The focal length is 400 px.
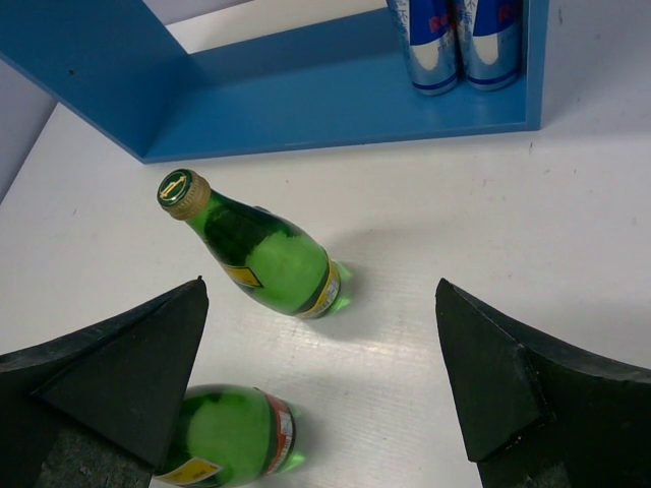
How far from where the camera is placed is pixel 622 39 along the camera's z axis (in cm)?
35.5

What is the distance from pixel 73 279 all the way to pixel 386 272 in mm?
428

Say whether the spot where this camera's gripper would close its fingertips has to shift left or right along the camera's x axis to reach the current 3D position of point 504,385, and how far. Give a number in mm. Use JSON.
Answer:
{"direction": "right", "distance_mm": 43}

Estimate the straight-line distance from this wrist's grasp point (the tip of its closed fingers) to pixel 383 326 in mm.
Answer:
198

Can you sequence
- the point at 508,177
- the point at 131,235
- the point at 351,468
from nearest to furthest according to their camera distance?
the point at 351,468, the point at 508,177, the point at 131,235

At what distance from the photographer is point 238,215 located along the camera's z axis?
0.846 ft

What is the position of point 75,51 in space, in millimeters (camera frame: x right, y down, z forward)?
(-306, -226, 469)

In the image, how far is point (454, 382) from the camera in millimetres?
126

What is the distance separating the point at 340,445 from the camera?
30.9 cm

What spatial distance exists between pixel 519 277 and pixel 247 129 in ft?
1.166

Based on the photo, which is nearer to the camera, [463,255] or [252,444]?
[252,444]

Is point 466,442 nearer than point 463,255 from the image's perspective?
Yes

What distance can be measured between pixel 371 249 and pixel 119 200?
39.0 centimetres

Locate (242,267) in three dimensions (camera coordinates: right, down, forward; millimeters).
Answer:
(-61, 18, 270)

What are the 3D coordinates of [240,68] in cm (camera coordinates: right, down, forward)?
(-13.1, -24.3, 56.0)

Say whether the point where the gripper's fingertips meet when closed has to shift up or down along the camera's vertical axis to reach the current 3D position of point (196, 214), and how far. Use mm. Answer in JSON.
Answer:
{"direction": "up", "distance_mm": 35}

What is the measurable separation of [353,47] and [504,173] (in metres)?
0.255

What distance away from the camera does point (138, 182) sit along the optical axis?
1.829 feet

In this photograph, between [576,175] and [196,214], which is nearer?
[196,214]

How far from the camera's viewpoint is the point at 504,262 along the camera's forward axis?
317 millimetres

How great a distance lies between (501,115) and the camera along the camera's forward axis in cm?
35.9

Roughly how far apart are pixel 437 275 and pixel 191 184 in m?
0.209

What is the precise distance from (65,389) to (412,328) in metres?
0.278

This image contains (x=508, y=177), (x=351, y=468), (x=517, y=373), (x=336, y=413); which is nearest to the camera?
(x=517, y=373)

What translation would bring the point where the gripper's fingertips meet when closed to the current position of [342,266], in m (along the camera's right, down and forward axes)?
(0.013, 0.005, 0.225)

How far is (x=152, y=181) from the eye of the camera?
0.546m

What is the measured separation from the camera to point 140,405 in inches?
3.98
